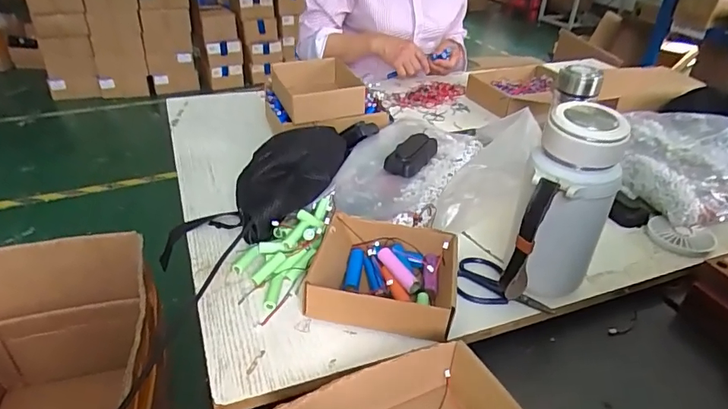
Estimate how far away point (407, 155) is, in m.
0.738
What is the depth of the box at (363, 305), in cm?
57.5
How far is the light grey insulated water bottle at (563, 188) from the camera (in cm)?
53.6
